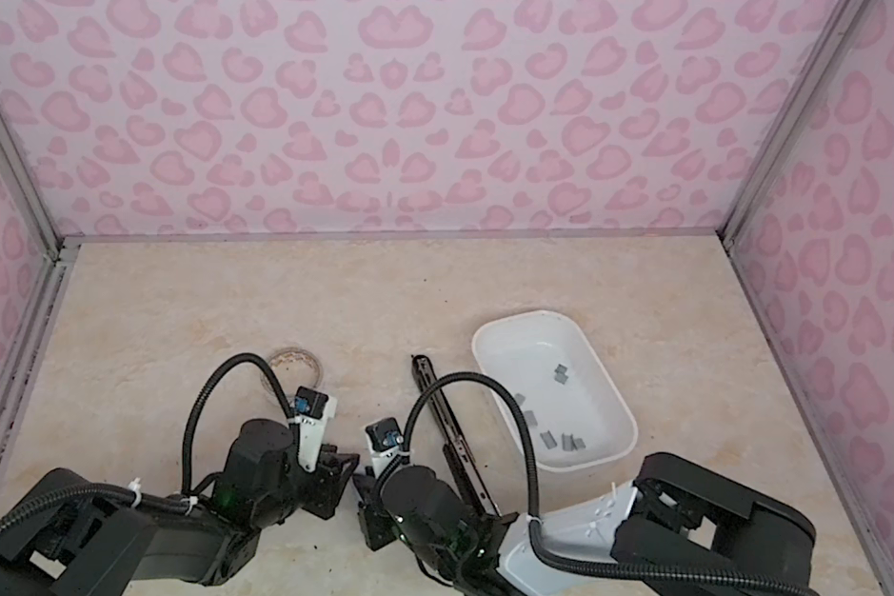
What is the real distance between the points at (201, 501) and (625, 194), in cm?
86.6
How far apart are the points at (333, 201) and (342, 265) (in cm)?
11.2
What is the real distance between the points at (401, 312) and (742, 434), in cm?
51.3
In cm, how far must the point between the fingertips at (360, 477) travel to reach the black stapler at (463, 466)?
13.7
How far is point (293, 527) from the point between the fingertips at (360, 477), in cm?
10.7
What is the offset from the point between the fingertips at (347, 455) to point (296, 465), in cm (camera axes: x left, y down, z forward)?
5.9, -1.0, -9.5
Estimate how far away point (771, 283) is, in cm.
116.9
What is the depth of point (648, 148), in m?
1.139
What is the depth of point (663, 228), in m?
1.263
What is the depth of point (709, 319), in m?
1.125
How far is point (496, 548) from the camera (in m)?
0.680
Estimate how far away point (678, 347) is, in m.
1.086
